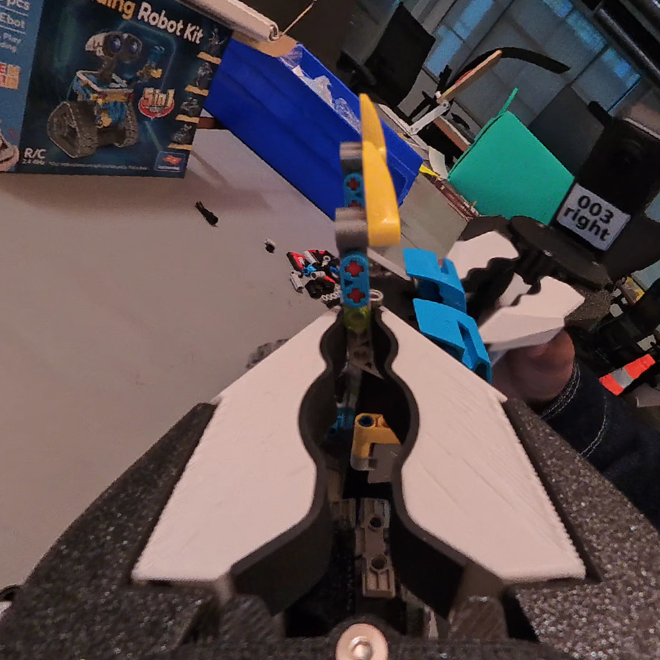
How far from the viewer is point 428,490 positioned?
73 mm

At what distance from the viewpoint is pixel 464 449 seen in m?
0.081

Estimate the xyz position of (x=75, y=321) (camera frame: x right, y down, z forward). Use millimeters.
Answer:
(-133, -3, 257)

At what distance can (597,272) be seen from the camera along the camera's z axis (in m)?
0.272

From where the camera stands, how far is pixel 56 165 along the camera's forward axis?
328 millimetres

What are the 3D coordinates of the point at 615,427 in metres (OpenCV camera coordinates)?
(0.240, 0.083, 0.359)

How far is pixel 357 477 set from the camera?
0.180 m

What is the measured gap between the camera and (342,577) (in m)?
0.172

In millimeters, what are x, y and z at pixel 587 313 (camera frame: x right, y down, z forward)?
(139, -8, 235)

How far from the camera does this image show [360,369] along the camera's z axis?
14.7 centimetres

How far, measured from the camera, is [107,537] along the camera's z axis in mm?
69

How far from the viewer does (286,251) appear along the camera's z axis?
18.18 inches
